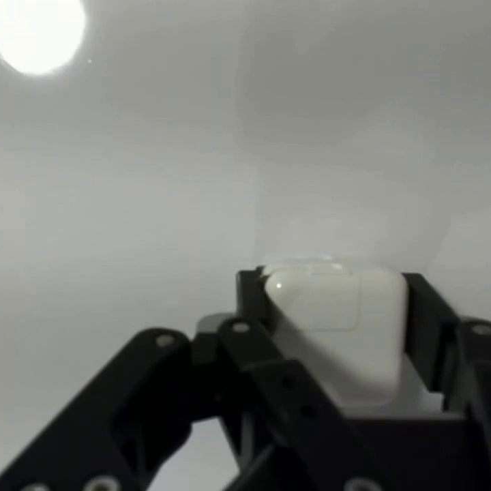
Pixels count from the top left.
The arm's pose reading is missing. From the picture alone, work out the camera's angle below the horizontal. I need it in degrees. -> 86
